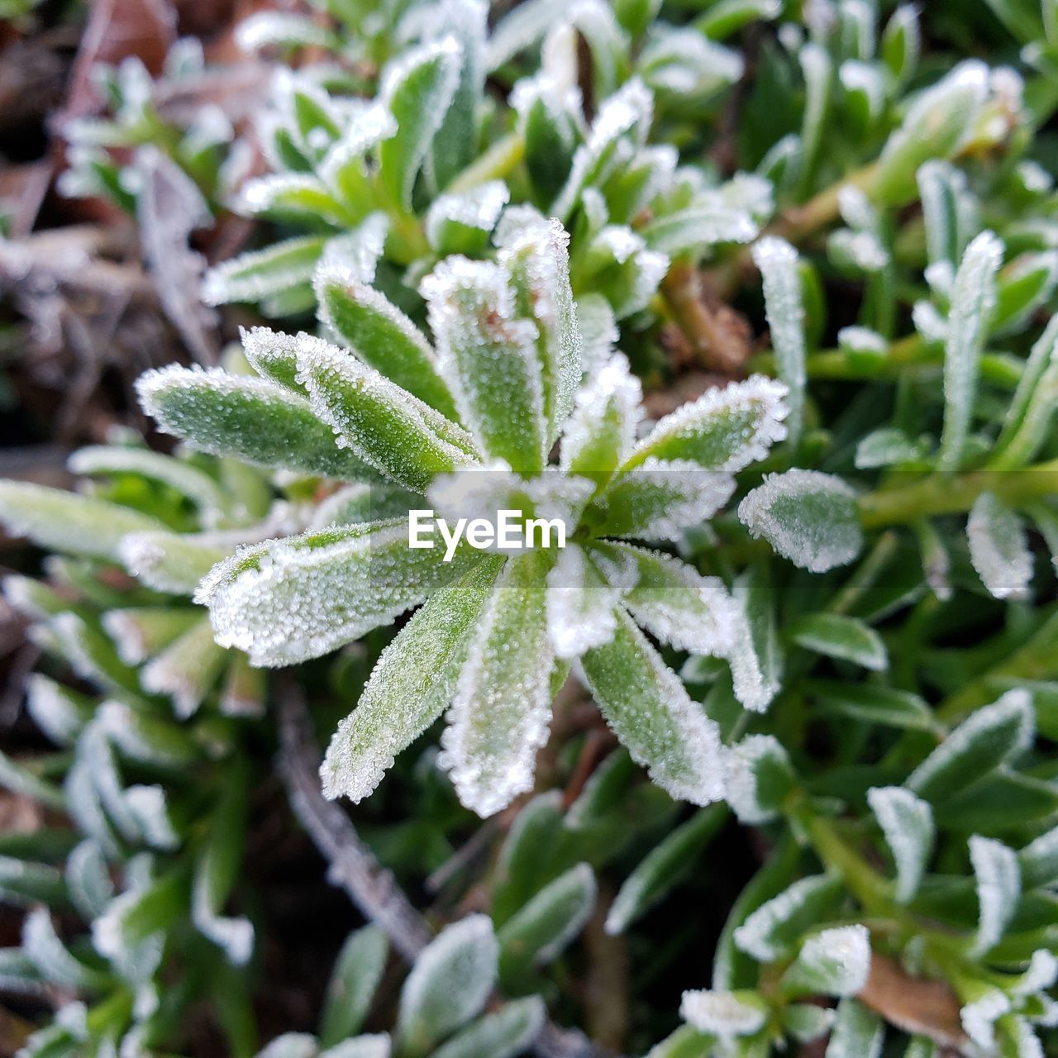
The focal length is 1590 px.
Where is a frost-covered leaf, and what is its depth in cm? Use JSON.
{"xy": [321, 589], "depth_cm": 11.0}
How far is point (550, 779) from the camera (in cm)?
16.1
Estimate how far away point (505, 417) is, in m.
0.109
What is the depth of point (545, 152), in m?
0.140
